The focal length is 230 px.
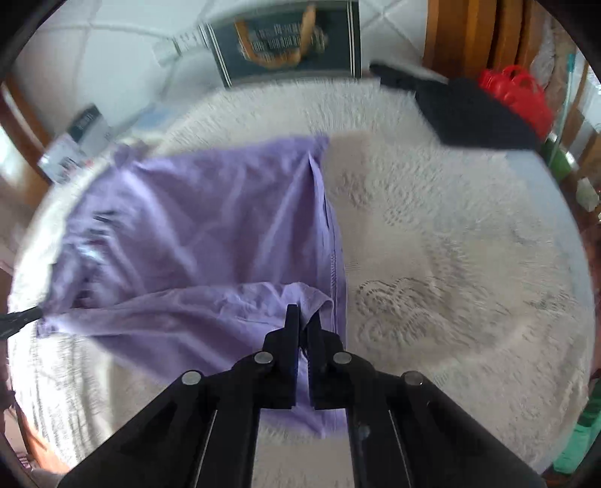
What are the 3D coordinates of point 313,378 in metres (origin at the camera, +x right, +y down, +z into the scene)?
(0.005, 0.042, 0.072)

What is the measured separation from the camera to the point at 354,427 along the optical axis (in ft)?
0.167

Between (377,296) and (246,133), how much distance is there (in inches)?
10.50

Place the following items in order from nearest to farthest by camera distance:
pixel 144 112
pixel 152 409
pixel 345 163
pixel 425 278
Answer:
pixel 152 409, pixel 425 278, pixel 345 163, pixel 144 112

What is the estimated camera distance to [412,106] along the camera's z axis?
10.69 inches

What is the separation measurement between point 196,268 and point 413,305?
187mm

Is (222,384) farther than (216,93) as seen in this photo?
No

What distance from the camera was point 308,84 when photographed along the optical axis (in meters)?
0.333

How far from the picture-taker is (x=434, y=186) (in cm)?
20.3

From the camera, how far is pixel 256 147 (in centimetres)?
26.0

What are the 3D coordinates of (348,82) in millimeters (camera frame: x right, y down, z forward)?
(87, -310, 323)

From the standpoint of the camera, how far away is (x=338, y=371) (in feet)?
0.238

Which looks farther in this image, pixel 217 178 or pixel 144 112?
pixel 144 112

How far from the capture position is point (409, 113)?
264 millimetres

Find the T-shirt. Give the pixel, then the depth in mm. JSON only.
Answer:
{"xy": [206, 224], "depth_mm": 217}

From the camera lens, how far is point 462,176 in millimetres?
205

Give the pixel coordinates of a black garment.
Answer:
(477, 112)

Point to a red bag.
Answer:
(514, 93)

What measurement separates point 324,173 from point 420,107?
205 mm

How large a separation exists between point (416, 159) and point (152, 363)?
339mm
